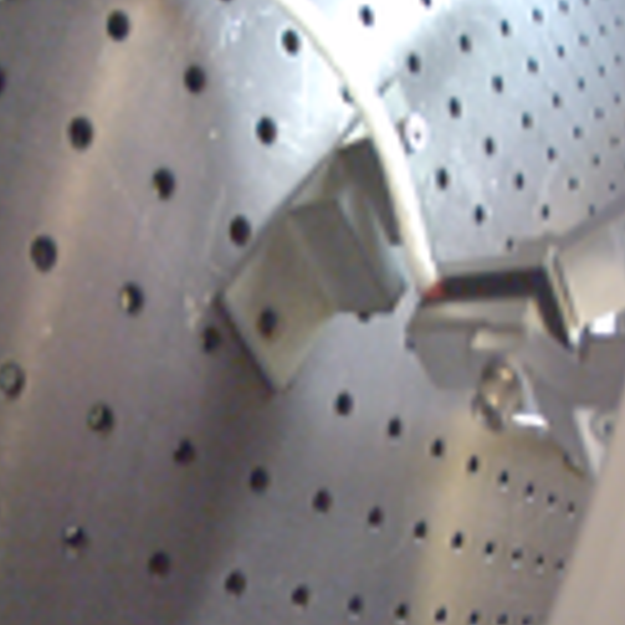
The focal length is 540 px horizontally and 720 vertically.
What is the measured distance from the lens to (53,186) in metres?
0.122

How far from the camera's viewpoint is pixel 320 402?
6.71 inches

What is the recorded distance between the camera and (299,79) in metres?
0.164

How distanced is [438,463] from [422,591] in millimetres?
40

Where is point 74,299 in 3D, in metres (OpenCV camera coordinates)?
(-0.059, -0.003, 0.126)

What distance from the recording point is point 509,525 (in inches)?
9.27

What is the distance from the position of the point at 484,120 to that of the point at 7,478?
20.4 cm

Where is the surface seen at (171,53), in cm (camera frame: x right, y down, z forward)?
(-3.9, -5.4, 13.9)

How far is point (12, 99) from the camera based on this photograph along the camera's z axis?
0.115m

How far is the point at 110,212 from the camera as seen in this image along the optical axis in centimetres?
13.1

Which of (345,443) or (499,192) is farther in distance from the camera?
(499,192)

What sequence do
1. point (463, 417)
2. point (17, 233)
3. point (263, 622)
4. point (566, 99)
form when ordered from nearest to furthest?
point (17, 233), point (263, 622), point (463, 417), point (566, 99)

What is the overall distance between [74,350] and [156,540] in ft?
0.148

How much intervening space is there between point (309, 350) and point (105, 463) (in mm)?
66

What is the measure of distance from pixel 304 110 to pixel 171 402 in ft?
0.259

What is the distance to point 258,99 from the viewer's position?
0.511 ft

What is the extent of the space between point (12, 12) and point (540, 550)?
28.3cm

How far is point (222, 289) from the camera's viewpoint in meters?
0.149

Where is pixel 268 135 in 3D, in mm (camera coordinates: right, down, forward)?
(-14, -43, 172)

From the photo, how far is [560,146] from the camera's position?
10.27 inches

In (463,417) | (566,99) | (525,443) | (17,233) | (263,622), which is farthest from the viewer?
(566,99)

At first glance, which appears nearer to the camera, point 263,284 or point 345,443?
point 263,284

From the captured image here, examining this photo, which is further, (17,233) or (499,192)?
(499,192)
